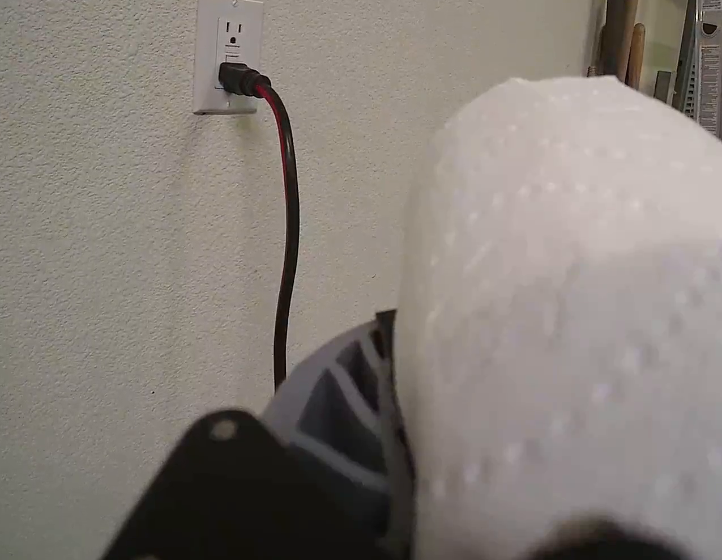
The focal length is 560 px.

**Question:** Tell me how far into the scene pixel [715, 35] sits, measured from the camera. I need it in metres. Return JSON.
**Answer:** {"answer_m": 1.120}

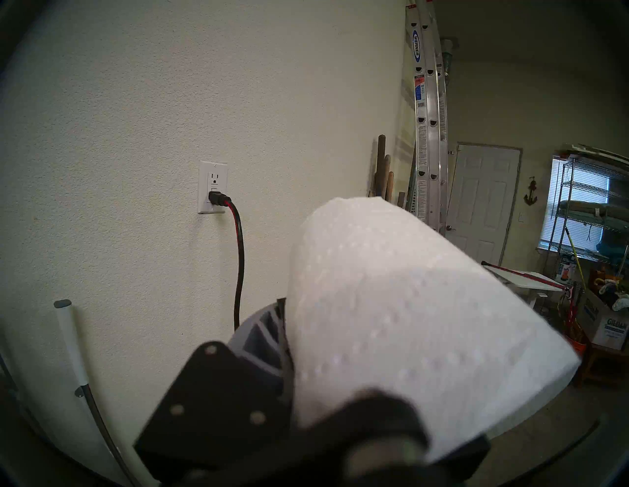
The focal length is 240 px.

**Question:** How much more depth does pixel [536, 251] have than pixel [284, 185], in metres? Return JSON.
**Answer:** {"answer_m": 2.015}

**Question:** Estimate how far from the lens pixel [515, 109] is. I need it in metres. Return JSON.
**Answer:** {"answer_m": 2.555}

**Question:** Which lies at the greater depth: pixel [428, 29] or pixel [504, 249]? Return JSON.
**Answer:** {"answer": "pixel [504, 249]"}

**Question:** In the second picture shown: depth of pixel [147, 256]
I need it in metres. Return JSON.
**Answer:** {"answer_m": 0.437}

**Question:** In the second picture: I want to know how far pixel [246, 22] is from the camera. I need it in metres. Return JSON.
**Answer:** {"answer_m": 0.477}

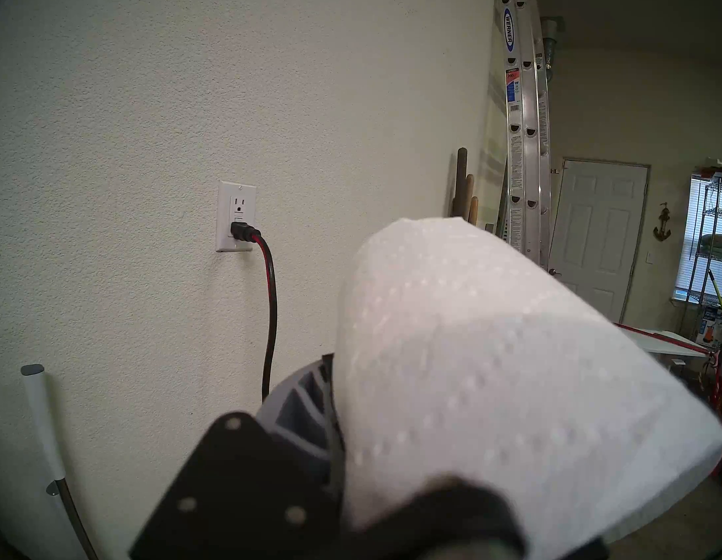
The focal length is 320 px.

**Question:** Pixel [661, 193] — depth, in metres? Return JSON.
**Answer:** {"answer_m": 2.571}

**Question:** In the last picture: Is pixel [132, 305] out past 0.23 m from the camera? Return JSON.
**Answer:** {"answer": true}

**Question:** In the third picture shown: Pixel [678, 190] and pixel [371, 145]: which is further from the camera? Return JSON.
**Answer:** {"answer": "pixel [678, 190]"}

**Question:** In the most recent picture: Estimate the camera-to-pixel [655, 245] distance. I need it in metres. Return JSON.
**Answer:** {"answer_m": 2.685}

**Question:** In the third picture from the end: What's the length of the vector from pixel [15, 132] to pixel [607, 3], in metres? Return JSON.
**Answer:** {"answer_m": 1.104}

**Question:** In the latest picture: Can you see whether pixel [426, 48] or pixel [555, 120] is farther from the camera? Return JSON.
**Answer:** {"answer": "pixel [555, 120]"}

